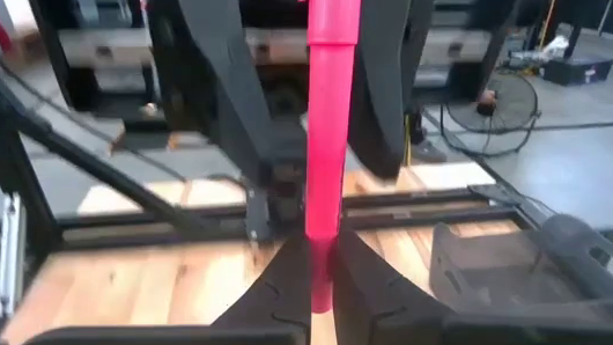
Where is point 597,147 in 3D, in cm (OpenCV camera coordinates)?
(204.2, -17.3, 276.7)

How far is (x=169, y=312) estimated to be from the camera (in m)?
0.45

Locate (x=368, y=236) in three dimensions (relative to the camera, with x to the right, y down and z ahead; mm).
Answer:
(93, 98, 577)

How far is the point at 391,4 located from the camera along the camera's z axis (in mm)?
129

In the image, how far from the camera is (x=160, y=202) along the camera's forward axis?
51.9 centimetres

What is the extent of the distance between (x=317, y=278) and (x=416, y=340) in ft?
0.16

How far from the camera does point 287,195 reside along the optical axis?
1.827 feet

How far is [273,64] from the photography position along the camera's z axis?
0.16 metres

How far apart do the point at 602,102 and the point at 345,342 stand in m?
4.37

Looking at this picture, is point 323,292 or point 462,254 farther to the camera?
point 462,254

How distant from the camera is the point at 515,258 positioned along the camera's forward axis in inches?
21.23

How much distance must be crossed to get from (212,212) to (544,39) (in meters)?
4.72

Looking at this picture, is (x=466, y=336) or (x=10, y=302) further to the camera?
(x=10, y=302)

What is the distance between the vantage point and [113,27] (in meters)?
0.14

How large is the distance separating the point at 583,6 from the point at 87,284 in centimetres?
491.6

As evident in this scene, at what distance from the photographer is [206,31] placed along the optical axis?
0.383 ft

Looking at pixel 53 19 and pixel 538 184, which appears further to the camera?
pixel 538 184

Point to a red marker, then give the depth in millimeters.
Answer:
(326, 134), 88 millimeters
